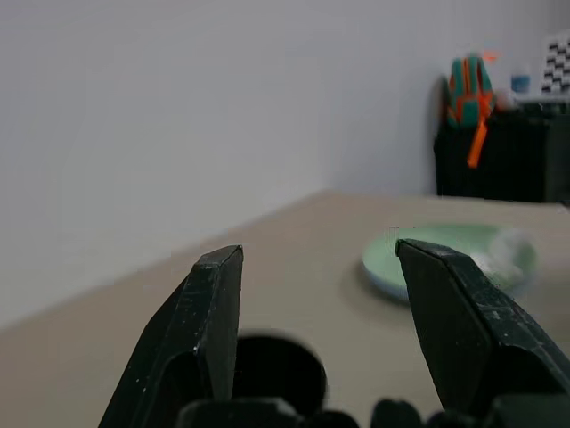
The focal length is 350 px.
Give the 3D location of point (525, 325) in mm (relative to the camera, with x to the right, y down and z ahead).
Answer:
(43, 20, 62)

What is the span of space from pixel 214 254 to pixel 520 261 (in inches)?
16.89

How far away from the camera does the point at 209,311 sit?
66mm

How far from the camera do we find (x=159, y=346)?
0.200 ft

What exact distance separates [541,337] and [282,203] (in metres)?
0.778

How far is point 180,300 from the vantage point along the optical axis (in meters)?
0.069

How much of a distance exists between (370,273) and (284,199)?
17.54 inches

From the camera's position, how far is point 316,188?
896 millimetres

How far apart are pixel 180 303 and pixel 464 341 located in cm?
5.6

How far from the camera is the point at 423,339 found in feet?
0.284

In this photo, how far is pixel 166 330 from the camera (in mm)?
63

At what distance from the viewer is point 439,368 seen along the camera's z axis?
7.7 centimetres

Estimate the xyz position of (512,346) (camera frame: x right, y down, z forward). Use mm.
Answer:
(39, 22, 59)

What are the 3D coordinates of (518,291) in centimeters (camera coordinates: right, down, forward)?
(24.8, 8.1, 37.0)

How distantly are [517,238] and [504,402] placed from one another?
1.495 feet

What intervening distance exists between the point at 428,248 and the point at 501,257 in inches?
15.82

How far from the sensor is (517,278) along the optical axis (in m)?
0.382

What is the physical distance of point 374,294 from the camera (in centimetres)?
41.8
